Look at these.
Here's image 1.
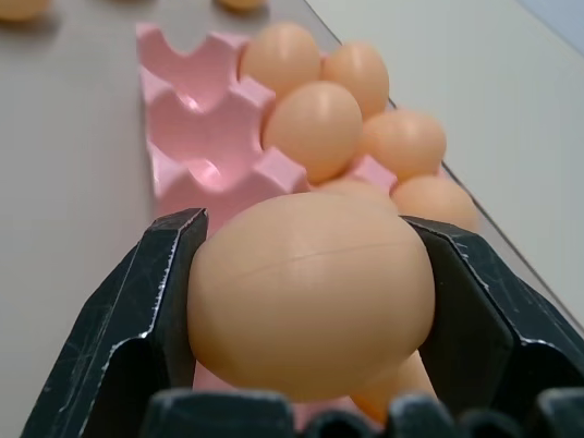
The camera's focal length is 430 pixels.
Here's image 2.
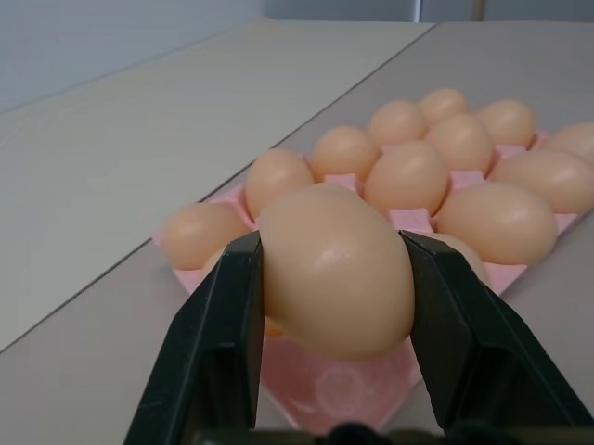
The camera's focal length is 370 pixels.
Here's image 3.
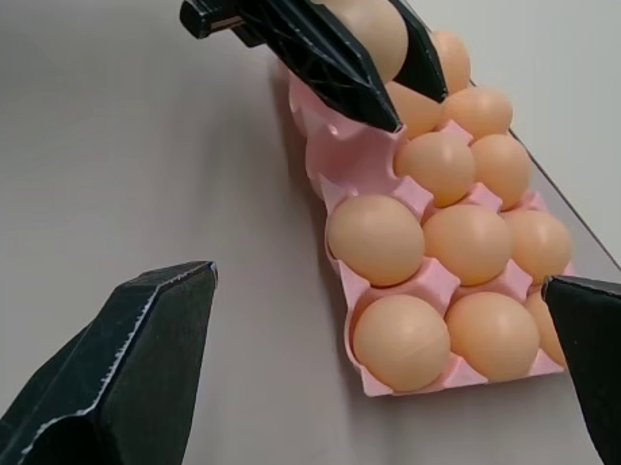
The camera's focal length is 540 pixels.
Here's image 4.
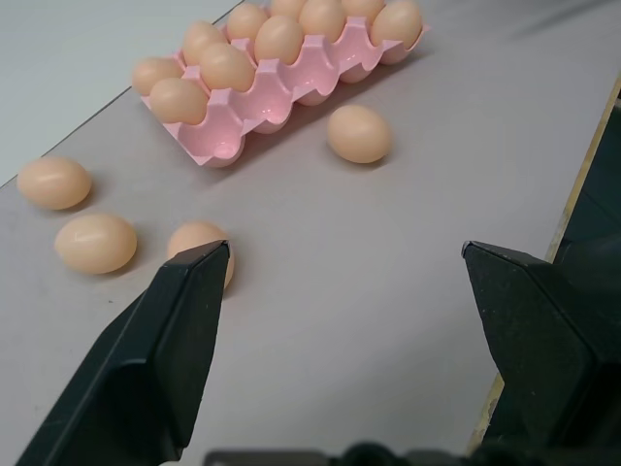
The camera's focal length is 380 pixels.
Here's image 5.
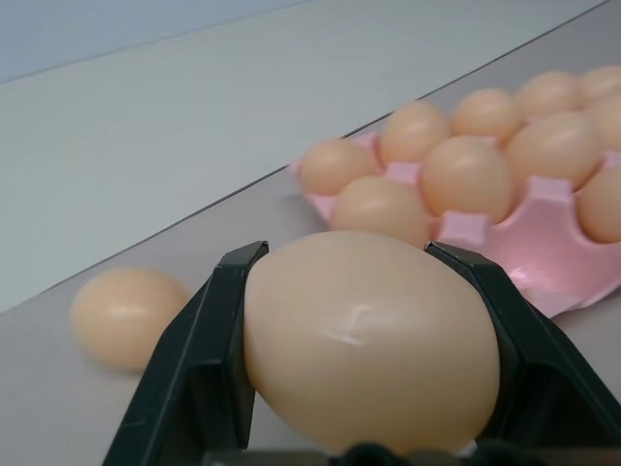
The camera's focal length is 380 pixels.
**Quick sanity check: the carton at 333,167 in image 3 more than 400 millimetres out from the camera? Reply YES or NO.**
NO.

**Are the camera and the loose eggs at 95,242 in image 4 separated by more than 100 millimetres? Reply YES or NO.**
YES.

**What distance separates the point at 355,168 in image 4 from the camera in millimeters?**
274 millimetres.

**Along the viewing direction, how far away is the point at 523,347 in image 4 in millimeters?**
76 millimetres.

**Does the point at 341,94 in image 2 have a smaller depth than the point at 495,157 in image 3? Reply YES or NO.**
NO.

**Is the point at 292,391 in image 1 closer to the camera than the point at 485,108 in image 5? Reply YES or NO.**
YES.

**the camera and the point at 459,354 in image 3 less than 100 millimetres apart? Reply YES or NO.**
NO.

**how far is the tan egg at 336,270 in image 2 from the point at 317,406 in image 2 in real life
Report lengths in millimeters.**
61 millimetres.

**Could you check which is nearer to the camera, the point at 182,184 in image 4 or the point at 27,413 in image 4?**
The point at 27,413 in image 4.

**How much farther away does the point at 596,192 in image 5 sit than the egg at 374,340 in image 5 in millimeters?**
93 millimetres.

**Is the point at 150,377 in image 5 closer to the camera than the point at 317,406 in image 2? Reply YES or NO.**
YES.

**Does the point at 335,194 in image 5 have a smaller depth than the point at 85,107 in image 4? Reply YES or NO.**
YES.

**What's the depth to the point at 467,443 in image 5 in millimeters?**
64 millimetres.

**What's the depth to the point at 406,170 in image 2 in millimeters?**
174 millimetres.

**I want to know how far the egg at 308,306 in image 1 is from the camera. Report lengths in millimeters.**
71 millimetres.

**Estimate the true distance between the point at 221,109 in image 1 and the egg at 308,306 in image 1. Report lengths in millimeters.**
135 millimetres.

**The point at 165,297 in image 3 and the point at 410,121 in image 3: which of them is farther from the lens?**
The point at 410,121 in image 3.

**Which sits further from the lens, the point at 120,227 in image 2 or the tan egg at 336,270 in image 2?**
The point at 120,227 in image 2.

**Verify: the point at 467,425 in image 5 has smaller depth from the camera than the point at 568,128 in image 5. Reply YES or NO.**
YES.

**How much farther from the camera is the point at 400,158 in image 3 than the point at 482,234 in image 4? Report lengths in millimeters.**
42 millimetres.

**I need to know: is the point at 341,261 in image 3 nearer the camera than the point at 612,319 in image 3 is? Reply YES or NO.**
NO.

